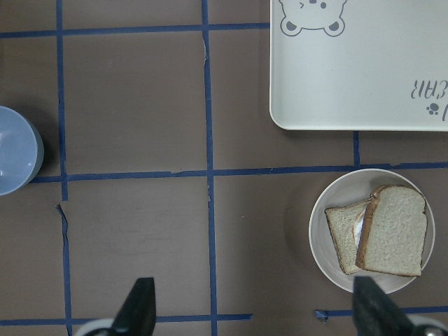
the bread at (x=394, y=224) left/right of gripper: right
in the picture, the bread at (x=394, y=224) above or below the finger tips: above
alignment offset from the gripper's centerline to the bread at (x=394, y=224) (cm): 23.6 right and 6.1 down
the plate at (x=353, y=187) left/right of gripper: right
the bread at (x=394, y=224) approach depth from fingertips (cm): 32.0
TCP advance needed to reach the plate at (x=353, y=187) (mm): 366
